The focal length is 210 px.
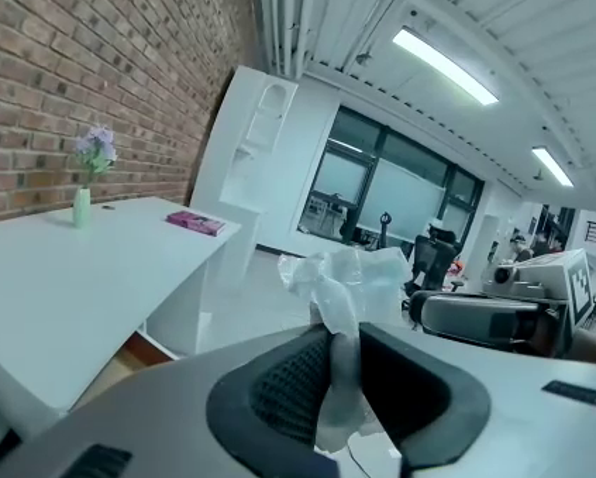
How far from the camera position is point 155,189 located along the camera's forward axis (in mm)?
1416

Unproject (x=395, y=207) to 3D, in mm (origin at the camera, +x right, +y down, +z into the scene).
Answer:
(1918, -608, 3891)

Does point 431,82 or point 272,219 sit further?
point 272,219

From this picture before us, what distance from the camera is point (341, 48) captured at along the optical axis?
229.2 cm

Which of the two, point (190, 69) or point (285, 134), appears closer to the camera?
point (190, 69)

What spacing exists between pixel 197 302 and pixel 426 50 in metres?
2.635

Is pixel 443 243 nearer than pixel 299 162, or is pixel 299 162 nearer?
pixel 443 243

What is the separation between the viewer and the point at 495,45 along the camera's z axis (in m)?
0.969

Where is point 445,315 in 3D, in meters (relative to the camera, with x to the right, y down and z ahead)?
(0.100, 0.056, 0.122)

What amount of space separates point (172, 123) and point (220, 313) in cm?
148.2

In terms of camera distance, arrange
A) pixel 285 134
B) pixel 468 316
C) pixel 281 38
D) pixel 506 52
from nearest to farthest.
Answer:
1. pixel 468 316
2. pixel 506 52
3. pixel 281 38
4. pixel 285 134

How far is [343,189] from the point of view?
3768 mm

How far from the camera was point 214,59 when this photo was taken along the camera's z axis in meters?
1.349

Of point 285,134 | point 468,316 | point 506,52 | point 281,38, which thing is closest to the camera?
point 468,316

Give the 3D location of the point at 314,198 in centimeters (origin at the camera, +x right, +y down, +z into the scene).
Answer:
(28.9, -72.6, 373.0)

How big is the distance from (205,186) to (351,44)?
2.601 metres

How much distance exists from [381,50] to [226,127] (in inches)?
86.52

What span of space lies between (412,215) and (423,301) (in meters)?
4.451

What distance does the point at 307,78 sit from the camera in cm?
299.7

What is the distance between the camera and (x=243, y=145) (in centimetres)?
188.6

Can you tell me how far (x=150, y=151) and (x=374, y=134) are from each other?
11.822 ft

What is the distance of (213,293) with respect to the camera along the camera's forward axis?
1548 mm

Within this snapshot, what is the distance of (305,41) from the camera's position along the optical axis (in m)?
1.859
